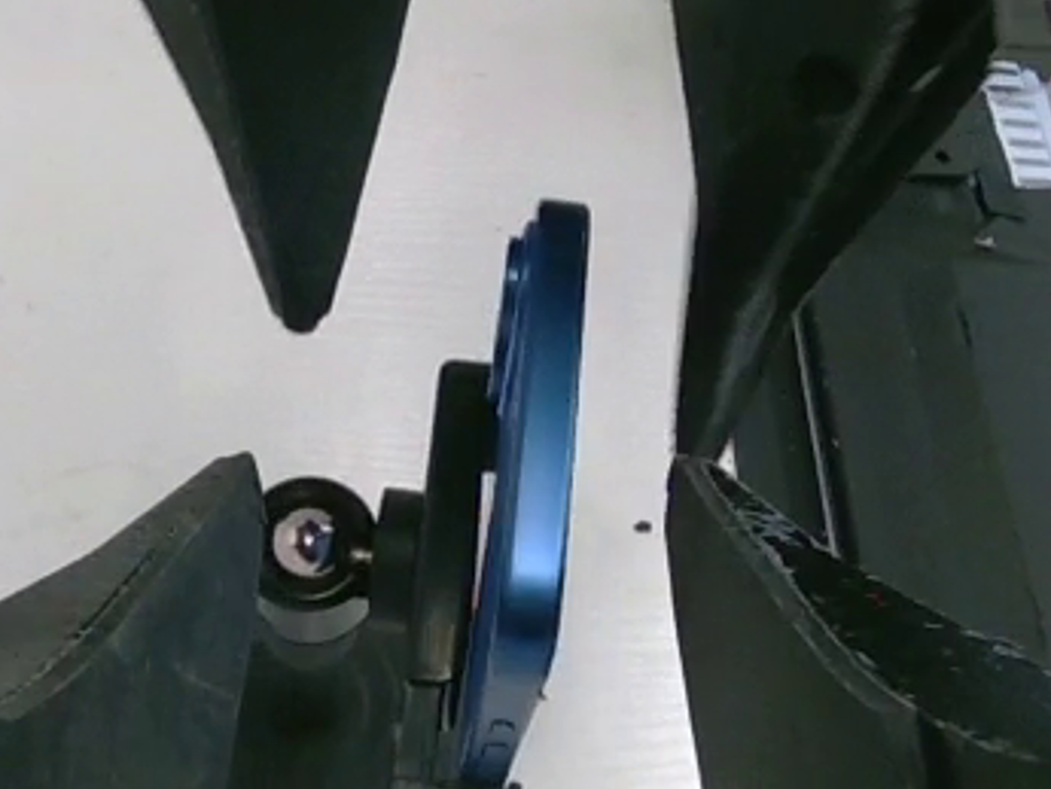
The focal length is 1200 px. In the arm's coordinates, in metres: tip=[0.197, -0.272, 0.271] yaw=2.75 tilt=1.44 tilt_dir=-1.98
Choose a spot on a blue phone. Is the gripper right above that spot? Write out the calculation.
Blue phone: pixel (540, 327)
Where the gripper would land: (435, 615)
Offset right in the image ≈ 0.010 m
Offset up in the image ≈ 0.021 m
Image right, in the arm's axes = (cos(yaw), sin(yaw)) = (cos(2.75), sin(2.75)) = (-0.924, 0.382)
Image up, in the arm's axes = (-sin(yaw), cos(yaw)) = (-0.382, -0.924)
Move = offset right × image right + offset up × image up = 0.010 × (-0.924, 0.382) + 0.021 × (-0.382, -0.924) = (-0.017, -0.016) m
New position = tip + move = (0.197, -0.272) + (-0.017, -0.016) = (0.180, -0.288) m
Length of the move = √((-0.017)² + (-0.016)²) = 0.023 m
Lined up (within 0.02 m)? 0.023 ≥ 0.02, so no
